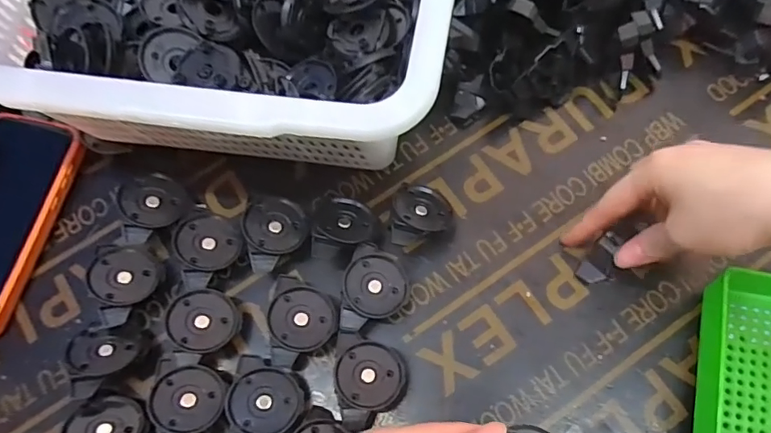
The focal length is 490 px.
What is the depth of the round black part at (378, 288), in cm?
33.1
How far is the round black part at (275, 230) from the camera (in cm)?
33.9
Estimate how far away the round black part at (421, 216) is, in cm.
34.0
